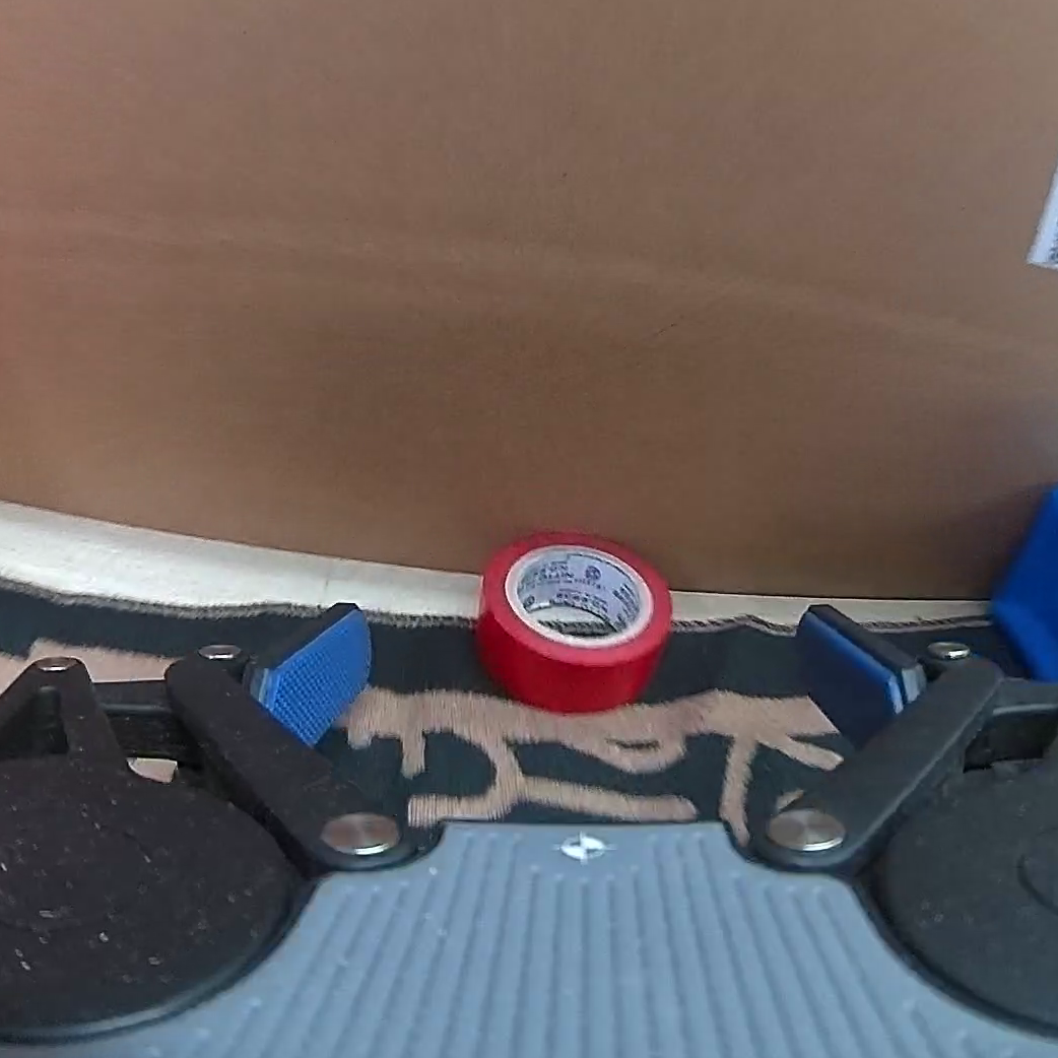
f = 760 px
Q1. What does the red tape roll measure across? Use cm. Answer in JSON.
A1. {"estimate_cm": 4.3}

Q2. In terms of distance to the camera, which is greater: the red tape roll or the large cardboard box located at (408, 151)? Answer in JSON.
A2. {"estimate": "red tape roll"}

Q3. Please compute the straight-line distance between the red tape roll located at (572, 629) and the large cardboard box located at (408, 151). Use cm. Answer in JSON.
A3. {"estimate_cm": 11.3}

